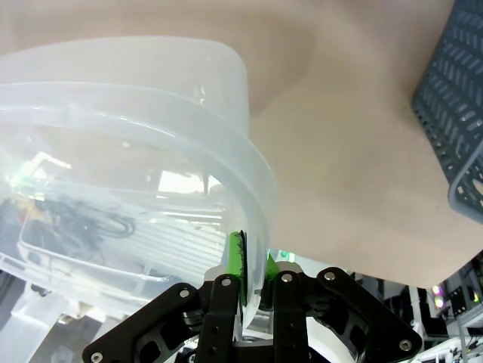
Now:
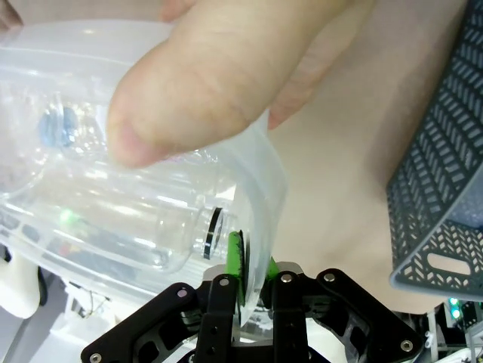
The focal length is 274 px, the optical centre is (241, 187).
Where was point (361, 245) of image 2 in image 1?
[376, 184]
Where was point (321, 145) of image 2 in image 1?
[336, 30]
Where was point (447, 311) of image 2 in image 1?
[430, 301]
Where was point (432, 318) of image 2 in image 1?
[417, 307]
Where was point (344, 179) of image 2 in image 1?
[363, 81]
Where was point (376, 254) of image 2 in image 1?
[392, 199]
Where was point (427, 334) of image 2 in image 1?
[412, 323]
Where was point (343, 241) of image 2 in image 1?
[355, 178]
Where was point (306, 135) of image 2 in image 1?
[317, 15]
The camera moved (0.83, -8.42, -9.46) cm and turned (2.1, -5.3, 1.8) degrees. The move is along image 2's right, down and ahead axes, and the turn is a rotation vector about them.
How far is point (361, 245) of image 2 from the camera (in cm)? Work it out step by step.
Match in image 1: (376, 184)
Lens distortion: too large to triangulate
Depth ≈ 37.6 cm
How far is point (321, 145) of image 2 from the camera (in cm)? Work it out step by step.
Match in image 1: (336, 30)
Lens distortion: too large to triangulate
Depth ≈ 29.0 cm
